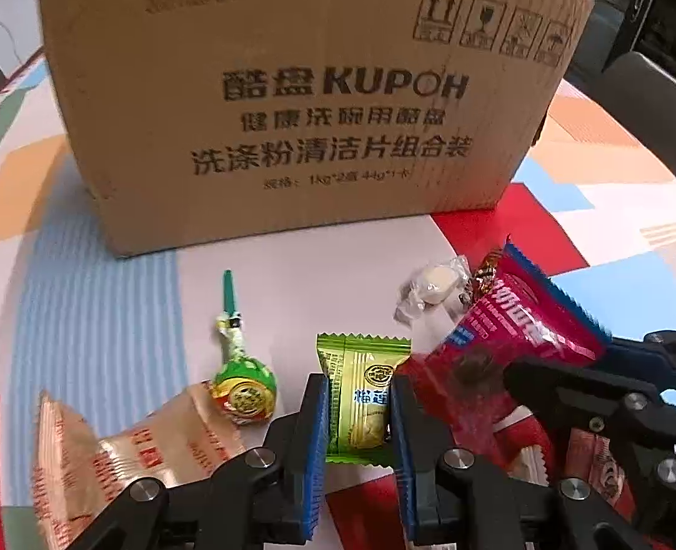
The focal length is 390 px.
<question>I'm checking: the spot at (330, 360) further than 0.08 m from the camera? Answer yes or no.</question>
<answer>Yes</answer>
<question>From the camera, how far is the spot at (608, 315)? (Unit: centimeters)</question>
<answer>Around 19.1 cm</answer>
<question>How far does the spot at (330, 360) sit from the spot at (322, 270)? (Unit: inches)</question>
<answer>Around 2.9 in</answer>
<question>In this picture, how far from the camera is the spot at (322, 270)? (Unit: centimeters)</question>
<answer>Around 19.0 cm</answer>
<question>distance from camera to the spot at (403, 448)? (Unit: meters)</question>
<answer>Around 0.086 m</answer>
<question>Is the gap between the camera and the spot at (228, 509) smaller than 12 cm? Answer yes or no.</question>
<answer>Yes</answer>
